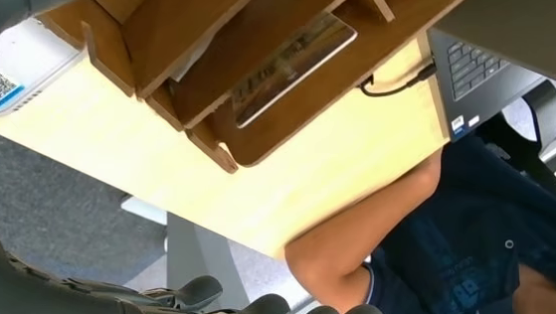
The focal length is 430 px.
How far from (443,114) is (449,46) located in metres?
0.121

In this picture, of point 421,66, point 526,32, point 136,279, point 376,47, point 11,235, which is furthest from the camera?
point 136,279

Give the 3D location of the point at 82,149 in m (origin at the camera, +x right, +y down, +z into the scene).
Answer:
(-0.146, -0.005, 0.315)

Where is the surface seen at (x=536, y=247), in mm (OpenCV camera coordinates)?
(367, 130, 612)

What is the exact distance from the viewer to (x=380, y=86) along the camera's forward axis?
41.9cm

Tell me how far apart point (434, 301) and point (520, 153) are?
1.707ft

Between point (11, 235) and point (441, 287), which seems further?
point (11, 235)

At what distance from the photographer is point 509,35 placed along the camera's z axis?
28.4 cm

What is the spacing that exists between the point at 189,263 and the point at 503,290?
0.875m

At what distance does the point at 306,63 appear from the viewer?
0.499 feet

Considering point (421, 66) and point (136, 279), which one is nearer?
point (421, 66)

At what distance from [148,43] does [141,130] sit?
0.516 feet

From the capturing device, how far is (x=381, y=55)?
0.183 metres

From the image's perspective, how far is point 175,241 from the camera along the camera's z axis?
4.242 feet

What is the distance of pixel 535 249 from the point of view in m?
0.612

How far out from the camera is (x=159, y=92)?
0.185m

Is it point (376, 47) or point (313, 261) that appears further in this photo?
point (313, 261)

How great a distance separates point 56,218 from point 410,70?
1300 millimetres

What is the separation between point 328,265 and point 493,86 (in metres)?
0.293

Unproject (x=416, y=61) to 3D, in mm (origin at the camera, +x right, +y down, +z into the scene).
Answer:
(131, -91, 415)

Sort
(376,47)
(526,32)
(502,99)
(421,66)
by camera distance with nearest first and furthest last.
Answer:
(376,47)
(526,32)
(421,66)
(502,99)

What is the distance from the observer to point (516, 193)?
2.180 feet

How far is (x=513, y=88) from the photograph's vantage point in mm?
527
